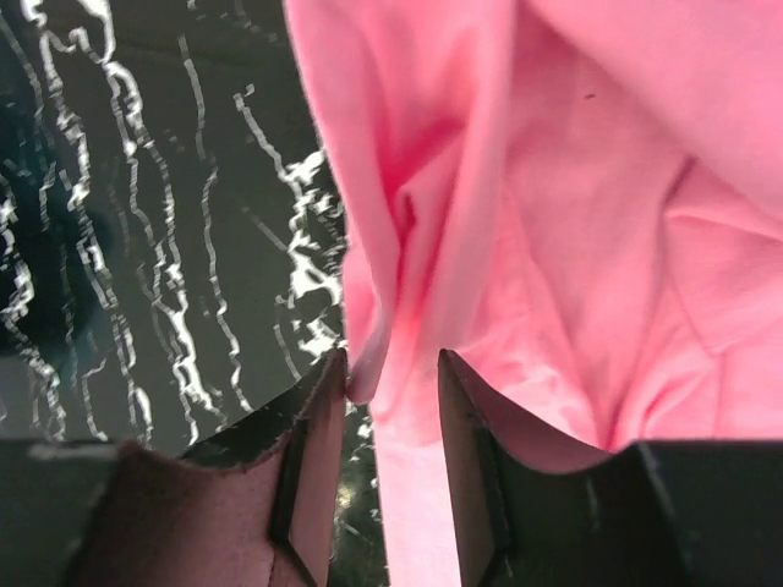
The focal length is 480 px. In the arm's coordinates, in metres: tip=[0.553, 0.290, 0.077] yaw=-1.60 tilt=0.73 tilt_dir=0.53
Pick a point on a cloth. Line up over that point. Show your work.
Cloth: at (575, 220)
Where the gripper would land: (424, 333)
Error right in the image ~ 0.046 m
Error up in the image ~ 0.040 m
Image right, in the arm's axes = (cos(yaw), sin(yaw)) = (cos(-1.60), sin(-1.60)) = (-0.029, -1.000)
Image up, in the arm's axes = (-sin(yaw), cos(yaw)) = (1.000, -0.029)
Move = error right * image right + error up * image up = 0.046 * (-0.029, -1.000) + 0.040 * (1.000, -0.029) = (0.039, -0.047) m
Goal = tip + move = (0.553, 0.290) + (0.039, -0.047) = (0.592, 0.243) m
Distance to move = sqrt(0.039**2 + (-0.047)**2) = 0.061 m
Lined up already (within 0.02 m)? 0.061 >= 0.02, so no
